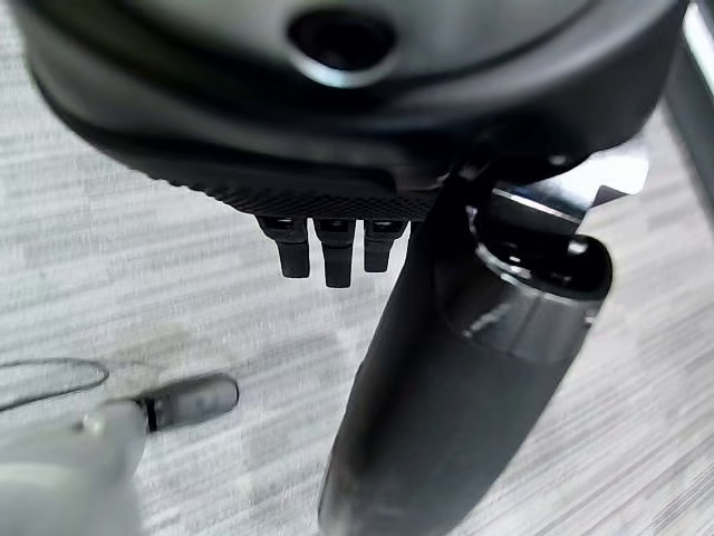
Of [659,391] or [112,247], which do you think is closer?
[112,247]

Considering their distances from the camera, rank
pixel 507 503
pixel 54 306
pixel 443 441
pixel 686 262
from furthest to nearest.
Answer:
pixel 686 262, pixel 507 503, pixel 54 306, pixel 443 441

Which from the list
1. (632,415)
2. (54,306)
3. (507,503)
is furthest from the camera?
(632,415)

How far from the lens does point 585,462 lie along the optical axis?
2.468 ft

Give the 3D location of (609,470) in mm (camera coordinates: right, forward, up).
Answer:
(542, 771, -434)

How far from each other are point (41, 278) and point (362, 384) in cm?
61.4

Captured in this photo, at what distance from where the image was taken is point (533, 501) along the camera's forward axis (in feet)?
2.29

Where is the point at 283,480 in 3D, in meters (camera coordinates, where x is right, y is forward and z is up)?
(-0.145, 0.557, -0.329)

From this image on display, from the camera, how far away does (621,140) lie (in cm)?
6.2

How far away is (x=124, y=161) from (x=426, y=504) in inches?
4.53

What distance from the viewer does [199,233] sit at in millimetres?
566

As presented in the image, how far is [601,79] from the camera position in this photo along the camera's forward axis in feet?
0.16

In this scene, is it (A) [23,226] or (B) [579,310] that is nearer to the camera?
(B) [579,310]

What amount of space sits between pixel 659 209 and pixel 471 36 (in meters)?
1.22

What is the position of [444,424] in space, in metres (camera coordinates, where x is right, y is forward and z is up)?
(0.019, 0.087, -0.037)

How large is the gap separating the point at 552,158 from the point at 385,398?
2.68 inches

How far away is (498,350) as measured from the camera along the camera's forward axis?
0.07 meters

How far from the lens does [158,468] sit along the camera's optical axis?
0.50m

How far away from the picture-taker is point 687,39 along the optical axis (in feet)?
2.90

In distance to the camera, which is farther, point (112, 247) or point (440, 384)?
point (112, 247)

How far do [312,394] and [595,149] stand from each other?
1.923ft

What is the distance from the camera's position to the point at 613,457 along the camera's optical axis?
2.557 ft

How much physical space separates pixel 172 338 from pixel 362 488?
0.53m
